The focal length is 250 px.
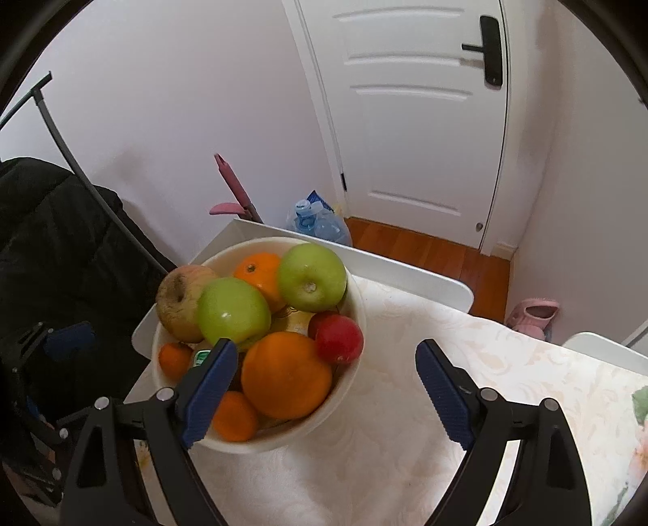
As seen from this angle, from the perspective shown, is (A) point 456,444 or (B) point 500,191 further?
(B) point 500,191

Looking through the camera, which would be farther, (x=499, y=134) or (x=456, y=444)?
(x=499, y=134)

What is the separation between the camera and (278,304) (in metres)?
0.203

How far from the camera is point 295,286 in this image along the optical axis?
0.581 feet

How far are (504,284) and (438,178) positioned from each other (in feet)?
1.856

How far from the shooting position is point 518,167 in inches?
25.92

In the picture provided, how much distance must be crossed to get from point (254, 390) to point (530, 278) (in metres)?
0.906

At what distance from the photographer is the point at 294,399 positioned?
0.457ft

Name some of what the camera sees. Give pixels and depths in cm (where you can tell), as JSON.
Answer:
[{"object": "blue bag", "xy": [320, 223], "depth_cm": 86.9}, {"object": "black coat", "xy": [49, 251]}, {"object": "cream bowl", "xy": [357, 291], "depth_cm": 19.2}, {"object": "table", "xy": [446, 289], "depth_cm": 18.8}, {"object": "small red fruit", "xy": [338, 339], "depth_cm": 14.9}]

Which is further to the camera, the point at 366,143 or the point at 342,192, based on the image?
the point at 342,192

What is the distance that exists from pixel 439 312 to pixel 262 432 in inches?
6.54

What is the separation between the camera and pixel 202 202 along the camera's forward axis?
72.3 cm

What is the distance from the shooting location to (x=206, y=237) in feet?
2.585

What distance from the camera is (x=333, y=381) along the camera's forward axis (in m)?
0.160

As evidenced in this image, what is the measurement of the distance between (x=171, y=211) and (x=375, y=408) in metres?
0.742

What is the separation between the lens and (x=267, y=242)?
0.245 metres

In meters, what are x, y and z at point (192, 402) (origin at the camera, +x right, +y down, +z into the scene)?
(-0.043, 0.042, 0.067)

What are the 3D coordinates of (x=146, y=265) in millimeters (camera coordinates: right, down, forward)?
(-378, -23, 437)
